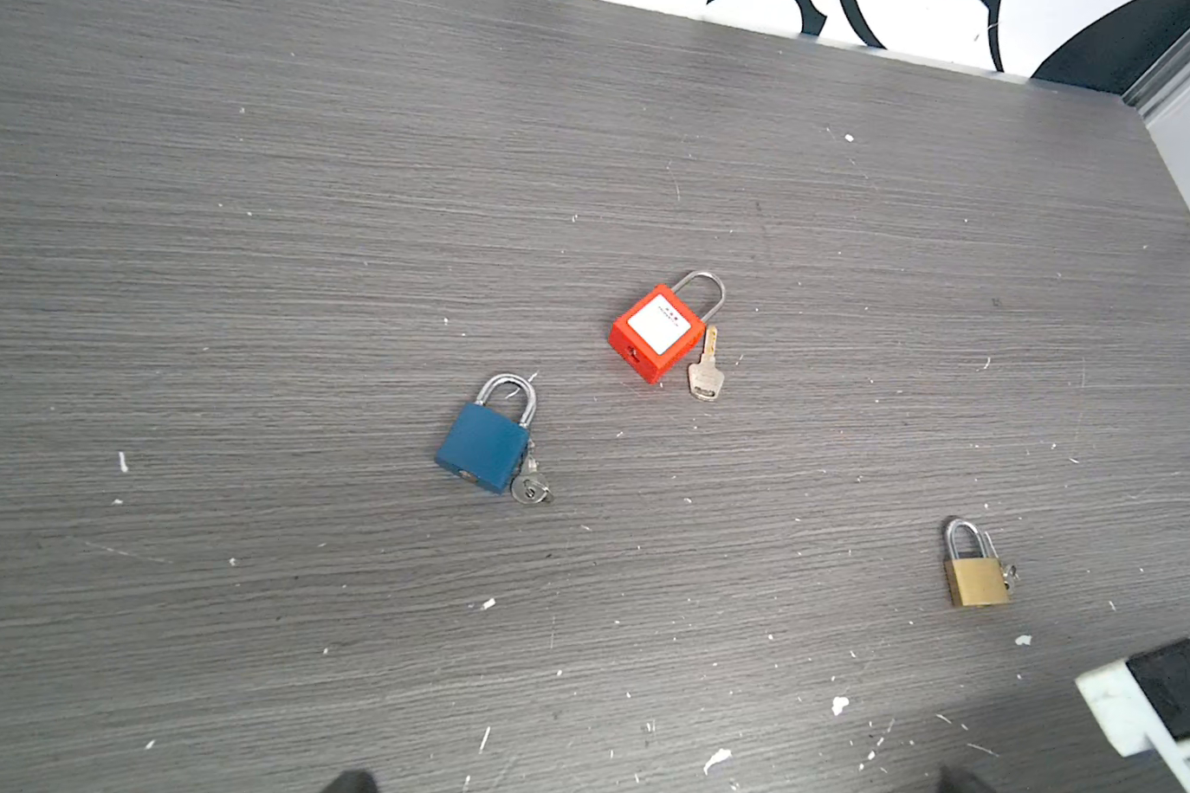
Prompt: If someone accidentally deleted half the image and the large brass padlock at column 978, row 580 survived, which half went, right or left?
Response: left

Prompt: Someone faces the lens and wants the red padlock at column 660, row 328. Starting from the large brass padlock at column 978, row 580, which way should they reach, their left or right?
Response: right

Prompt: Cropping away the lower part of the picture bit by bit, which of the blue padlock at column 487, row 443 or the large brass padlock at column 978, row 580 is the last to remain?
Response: the blue padlock

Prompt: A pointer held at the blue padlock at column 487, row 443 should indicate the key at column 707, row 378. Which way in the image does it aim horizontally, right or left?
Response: right

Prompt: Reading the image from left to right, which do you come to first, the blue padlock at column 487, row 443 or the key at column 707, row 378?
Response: the blue padlock

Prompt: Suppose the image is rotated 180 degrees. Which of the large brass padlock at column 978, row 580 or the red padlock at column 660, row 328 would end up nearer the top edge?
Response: the large brass padlock

